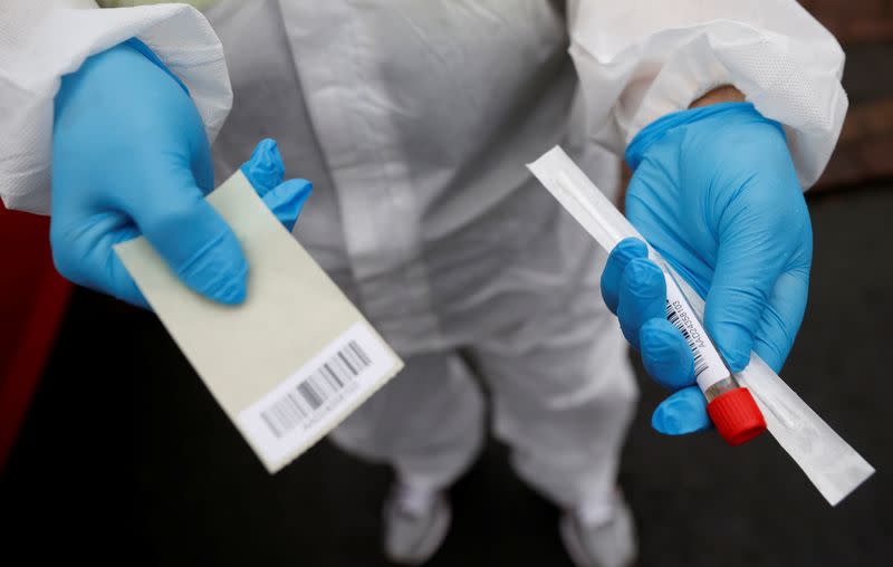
### So how far away from us is the blue nitrile glove at [711, 246] in this picture?
A: 48.5 cm
B: 33.3 cm
C: 103.0 cm
D: 70.7 cm
A: 48.5 cm

### The sealed plastic swab wrapper is how far from the camera?
A: 44.6 cm
B: 72.6 cm
A: 44.6 cm

### Tell me how far it is between the sealed plastic swab wrapper at [712, 374] and point [418, 142].
A: 35.4 cm
B: 19.5 cm
B: 19.5 cm

### distance from the blue nitrile glove at [711, 246] to the paper card at [269, 335]?
A: 20.5 cm
B: 40.6 cm
A: 20.5 cm

### Checking: how far is the paper card from my camera right now?
A: 42.9 cm
B: 61.2 cm
C: 87.1 cm
A: 42.9 cm

### Of point [291, 396] and point [418, 142], which lies nearer to the camera?
A: point [418, 142]
B: point [291, 396]
B: point [291, 396]

